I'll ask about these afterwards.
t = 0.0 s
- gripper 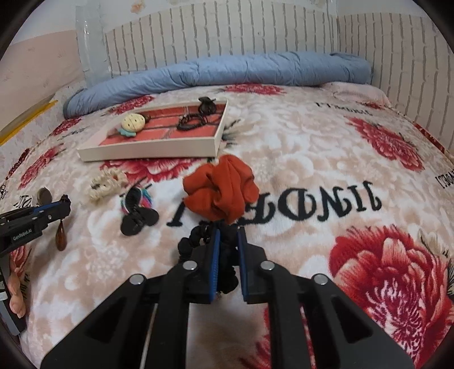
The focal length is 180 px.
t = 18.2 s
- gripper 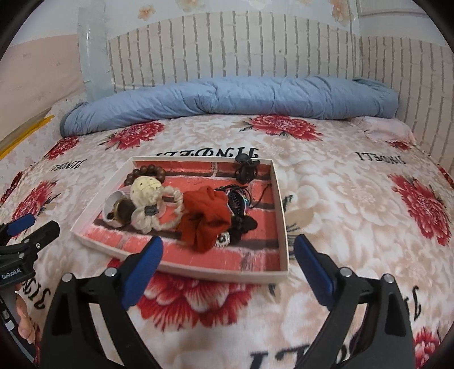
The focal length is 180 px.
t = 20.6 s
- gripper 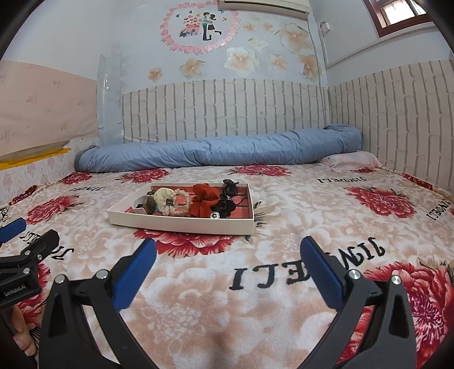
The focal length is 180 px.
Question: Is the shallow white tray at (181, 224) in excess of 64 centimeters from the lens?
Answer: No

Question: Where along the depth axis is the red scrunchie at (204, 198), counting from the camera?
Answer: 36.7 centimeters

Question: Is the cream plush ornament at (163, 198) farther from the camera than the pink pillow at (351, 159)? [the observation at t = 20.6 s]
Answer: No

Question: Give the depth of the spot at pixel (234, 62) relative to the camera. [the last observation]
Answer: 116.0 centimeters

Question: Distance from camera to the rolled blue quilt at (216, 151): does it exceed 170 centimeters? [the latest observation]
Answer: No

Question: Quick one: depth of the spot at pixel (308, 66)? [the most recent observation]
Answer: 115.9 centimeters

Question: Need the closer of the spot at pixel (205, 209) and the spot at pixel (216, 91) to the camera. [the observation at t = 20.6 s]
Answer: The spot at pixel (205, 209)

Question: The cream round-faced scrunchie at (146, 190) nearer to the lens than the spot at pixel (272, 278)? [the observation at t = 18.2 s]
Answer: No

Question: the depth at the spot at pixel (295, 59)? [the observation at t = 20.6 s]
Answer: 114.6 centimeters

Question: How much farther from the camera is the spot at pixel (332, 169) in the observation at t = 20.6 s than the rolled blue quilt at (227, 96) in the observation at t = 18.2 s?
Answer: 15.0 centimeters

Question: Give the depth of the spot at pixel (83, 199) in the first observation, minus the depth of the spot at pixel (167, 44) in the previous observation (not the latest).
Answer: -58.3 centimeters

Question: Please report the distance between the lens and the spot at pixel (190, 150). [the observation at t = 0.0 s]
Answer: 27.0 centimeters

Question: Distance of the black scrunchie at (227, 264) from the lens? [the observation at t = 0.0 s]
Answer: 10.2 centimeters

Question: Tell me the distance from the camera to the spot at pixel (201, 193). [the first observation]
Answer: 17.5 centimeters

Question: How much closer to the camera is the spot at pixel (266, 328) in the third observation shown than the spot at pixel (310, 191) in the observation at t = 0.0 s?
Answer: 7.0 centimeters

